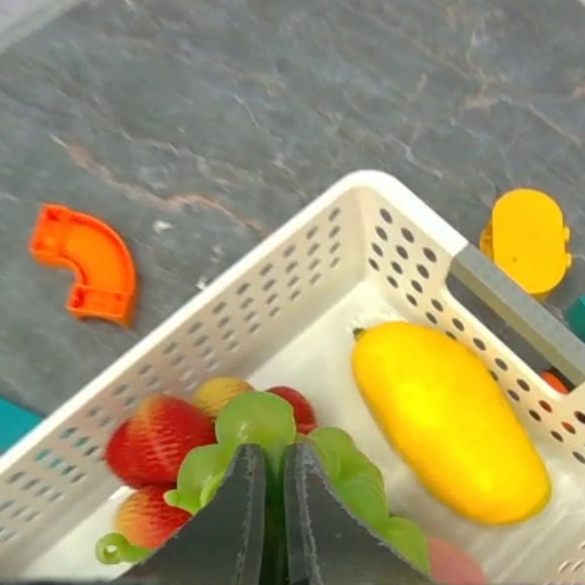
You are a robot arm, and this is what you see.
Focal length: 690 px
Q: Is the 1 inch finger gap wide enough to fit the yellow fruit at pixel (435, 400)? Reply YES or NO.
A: NO.
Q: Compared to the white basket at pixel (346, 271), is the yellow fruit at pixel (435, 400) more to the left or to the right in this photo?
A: right
